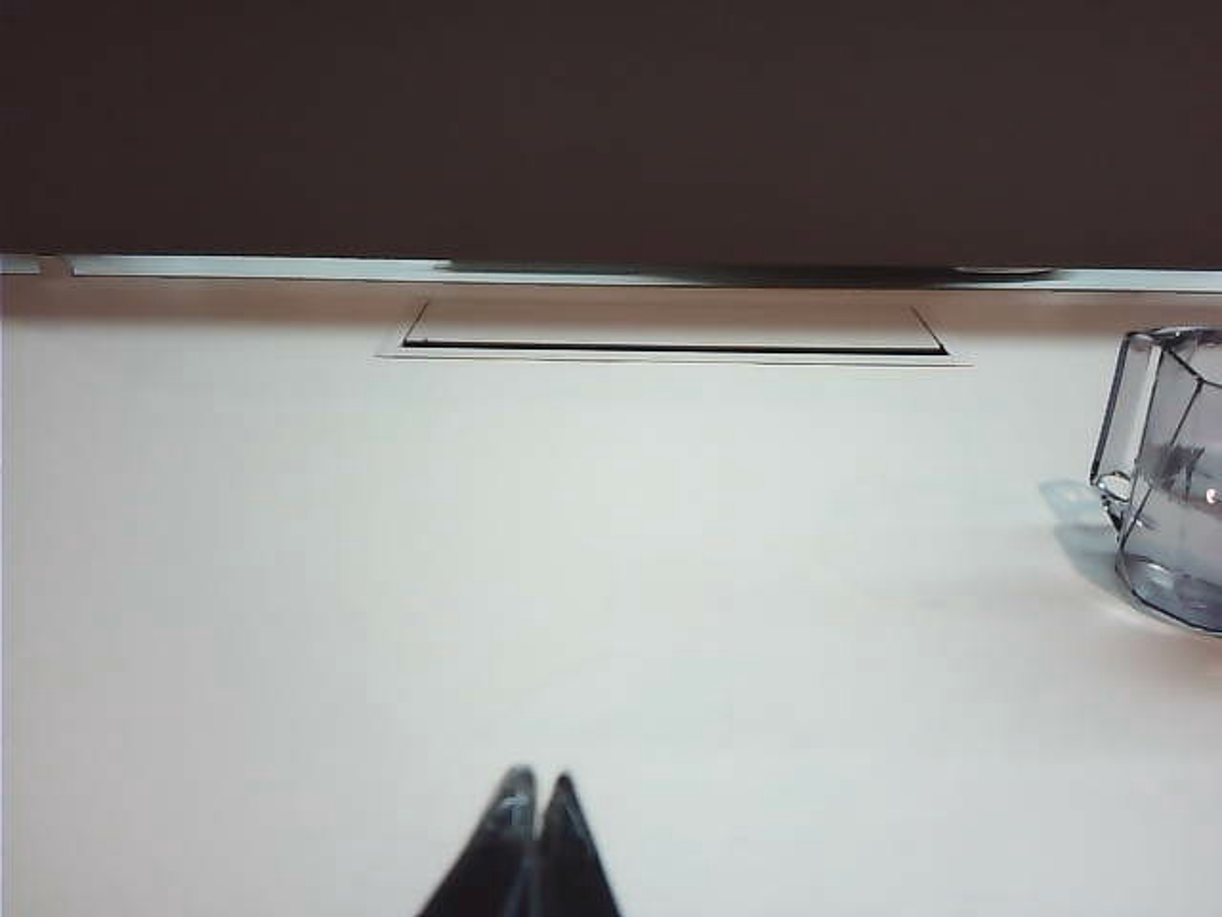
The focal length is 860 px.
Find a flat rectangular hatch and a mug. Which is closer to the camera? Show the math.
Flat rectangular hatch: at (673, 331), depth ≈ 63.5 cm
Mug: at (1169, 480), depth ≈ 34.0 cm
Compare the depths: 34.0 < 63.5
Closer: mug
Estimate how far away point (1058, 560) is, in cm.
39.3
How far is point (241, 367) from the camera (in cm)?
57.2
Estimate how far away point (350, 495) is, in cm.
43.8
